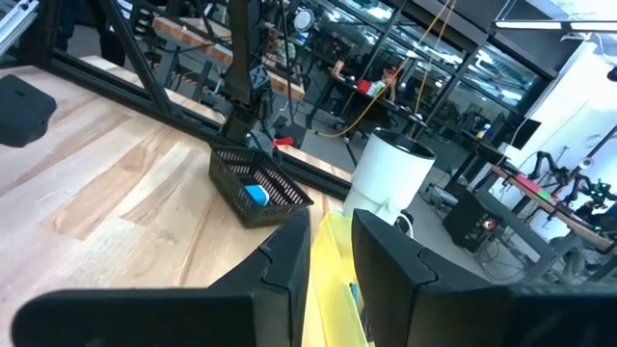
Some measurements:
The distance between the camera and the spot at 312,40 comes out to 4.01 metres.
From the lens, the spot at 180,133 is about 0.59 metres away.
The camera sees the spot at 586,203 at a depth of 2.89 metres.
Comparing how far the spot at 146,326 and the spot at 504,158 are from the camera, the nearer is the spot at 146,326.
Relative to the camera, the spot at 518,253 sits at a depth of 3.13 metres.
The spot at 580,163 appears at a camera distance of 3.20 metres.
